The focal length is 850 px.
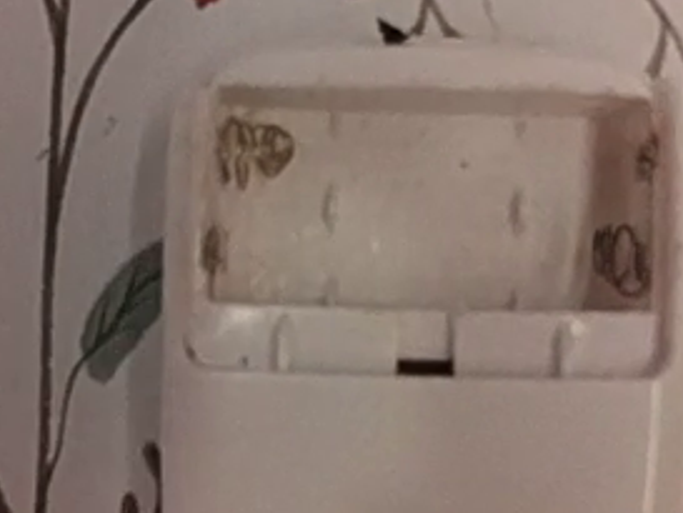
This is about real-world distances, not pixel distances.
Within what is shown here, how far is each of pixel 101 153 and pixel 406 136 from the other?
3.9 centimetres

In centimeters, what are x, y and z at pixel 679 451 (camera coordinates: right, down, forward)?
(3.3, 2.0, 7.9)

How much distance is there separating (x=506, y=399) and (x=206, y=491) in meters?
0.031

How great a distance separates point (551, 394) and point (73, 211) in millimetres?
62

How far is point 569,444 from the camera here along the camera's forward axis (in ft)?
0.258

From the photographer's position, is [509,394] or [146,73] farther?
[146,73]

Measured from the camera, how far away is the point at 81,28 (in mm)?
105

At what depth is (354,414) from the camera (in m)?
0.081

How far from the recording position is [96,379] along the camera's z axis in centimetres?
10.3

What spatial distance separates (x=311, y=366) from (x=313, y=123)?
27mm

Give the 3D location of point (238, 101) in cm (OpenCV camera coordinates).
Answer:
(-1.1, -1.7, 9.2)

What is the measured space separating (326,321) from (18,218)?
0.155ft

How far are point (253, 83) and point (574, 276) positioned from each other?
0.040 m

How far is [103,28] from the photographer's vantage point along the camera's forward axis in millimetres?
105

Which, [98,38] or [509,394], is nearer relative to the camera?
[509,394]

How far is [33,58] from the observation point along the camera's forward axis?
0.105m

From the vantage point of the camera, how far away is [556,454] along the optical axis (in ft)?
0.258

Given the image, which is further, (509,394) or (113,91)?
(113,91)

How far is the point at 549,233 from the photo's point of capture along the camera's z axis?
3.52 inches

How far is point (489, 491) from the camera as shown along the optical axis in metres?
0.079

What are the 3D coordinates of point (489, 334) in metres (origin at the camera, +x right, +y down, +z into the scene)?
(0.014, 0.007, 0.080)
